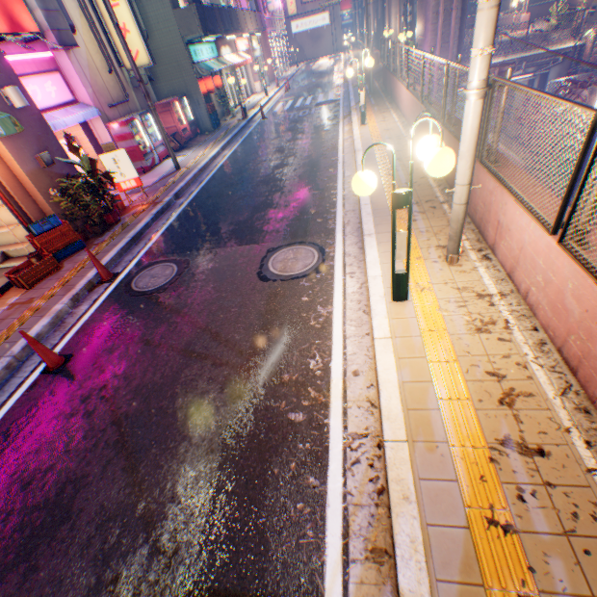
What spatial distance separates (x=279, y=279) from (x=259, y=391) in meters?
2.46

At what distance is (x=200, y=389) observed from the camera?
433cm

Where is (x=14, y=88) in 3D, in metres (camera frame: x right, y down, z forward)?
(-6.66, -4.93, 7.20)

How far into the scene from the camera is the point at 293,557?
2728mm

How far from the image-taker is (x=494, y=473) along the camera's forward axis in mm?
2733

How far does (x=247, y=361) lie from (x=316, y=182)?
22.3 ft

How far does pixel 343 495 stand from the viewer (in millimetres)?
3014

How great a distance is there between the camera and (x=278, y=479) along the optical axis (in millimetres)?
3242

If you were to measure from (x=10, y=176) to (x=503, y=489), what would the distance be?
11197 millimetres

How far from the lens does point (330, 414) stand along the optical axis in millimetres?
3676

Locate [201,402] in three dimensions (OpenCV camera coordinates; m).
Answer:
(-1.32, 1.41, 4.17)

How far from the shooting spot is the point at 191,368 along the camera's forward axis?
15.3 feet

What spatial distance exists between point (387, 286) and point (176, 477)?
383 centimetres

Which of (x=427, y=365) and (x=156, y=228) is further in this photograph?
(x=156, y=228)

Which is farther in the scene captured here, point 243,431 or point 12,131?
point 12,131

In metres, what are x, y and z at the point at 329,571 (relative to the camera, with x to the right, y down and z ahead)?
(0.26, 2.32, 2.61)

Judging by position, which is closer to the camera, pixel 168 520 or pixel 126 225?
pixel 168 520

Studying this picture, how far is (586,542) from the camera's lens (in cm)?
230

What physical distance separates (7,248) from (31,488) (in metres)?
7.56

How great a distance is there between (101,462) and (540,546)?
450 cm

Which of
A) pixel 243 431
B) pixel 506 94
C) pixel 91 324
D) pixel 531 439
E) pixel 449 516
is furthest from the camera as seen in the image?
pixel 91 324

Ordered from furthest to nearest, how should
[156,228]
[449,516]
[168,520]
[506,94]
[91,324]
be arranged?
[156,228], [91,324], [506,94], [168,520], [449,516]

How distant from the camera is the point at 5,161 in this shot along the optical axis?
7.52 m
